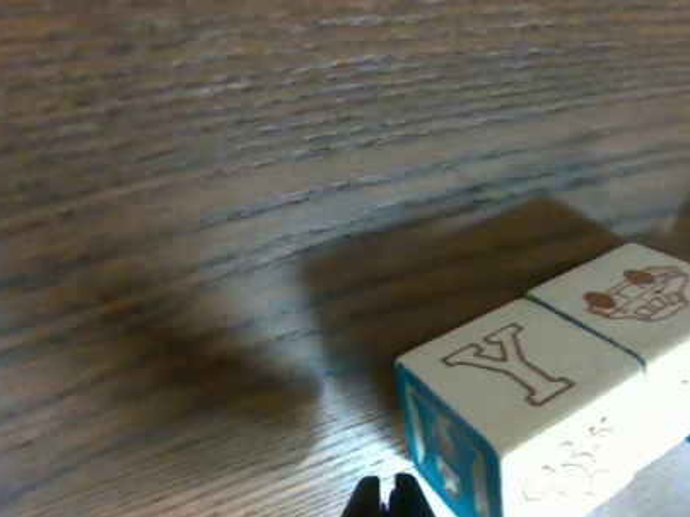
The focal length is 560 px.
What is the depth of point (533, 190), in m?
0.103
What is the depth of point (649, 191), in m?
0.121
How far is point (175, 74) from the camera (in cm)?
6.6
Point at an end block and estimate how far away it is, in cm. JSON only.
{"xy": [520, 429], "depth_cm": 8.4}
